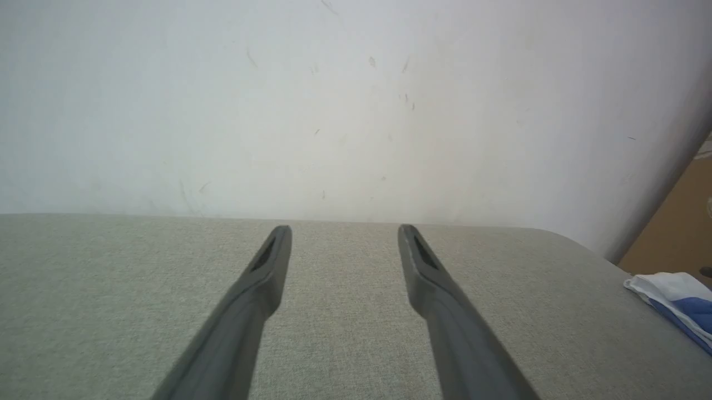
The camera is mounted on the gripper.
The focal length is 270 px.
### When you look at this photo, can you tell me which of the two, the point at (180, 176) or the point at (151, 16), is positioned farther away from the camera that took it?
point at (180, 176)

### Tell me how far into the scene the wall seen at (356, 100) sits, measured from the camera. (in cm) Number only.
50.7

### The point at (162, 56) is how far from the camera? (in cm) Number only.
41.4

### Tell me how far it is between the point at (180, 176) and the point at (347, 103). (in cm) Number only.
34.2

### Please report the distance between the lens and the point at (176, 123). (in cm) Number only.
46.3

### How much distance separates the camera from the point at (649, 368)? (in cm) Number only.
27.7

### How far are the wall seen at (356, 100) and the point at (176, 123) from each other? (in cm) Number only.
31.7

